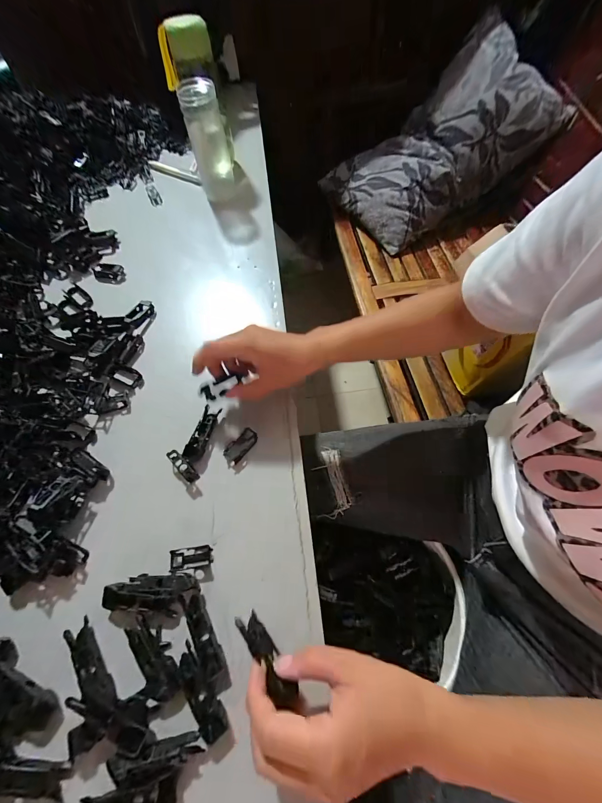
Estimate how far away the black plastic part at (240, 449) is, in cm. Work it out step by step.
Endpoints: (254, 430), (226, 461)
Physical size ≈ 4.6 cm
Apparent size = √((254 - 226)² + (461 - 430)²) = 42 px
Focal length ≈ 310 px
Distance from the camera = focal length · physical size / apparent size = 310 · 4.6 / 42 = 34.0 cm
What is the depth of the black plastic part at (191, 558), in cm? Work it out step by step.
Endpoints: (170, 562), (213, 556)
Physical size ≈ 4.2 cm
Apparent size = √((213 - 170)² + (562 - 556)²) = 43 px
Distance from the camera = focal length · physical size / apparent size = 310 · 4.2 / 43 = 30.3 cm
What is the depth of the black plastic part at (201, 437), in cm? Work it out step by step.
Endpoints: (219, 409), (192, 463)
Physical size ≈ 7.0 cm
Apparent size = √((219 - 192)² + (463 - 409)²) = 60 px
Distance from the camera = focal length · physical size / apparent size = 310 · 7.0 / 60 = 36.2 cm
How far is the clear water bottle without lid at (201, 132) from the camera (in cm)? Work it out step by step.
Endpoints: (192, 77), (227, 200)
Physical size ≈ 21.8 cm
Apparent size = √((227 - 192)² + (200 - 77)²) = 128 px
Distance from the camera = focal length · physical size / apparent size = 310 · 21.8 / 128 = 52.8 cm
